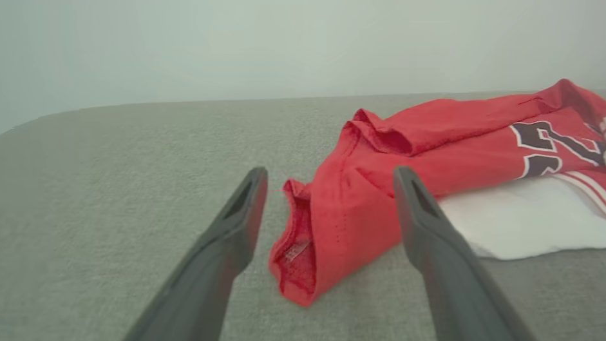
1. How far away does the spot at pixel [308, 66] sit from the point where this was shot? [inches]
about 20.6 inches
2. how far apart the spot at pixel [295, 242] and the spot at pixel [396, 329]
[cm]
about 6.8 centimetres
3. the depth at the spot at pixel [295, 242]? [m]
about 0.175 metres
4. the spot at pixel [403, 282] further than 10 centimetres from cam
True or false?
true
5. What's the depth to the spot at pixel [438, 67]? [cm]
about 52.3 centimetres
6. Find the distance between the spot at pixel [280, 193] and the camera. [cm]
about 22.9 centimetres
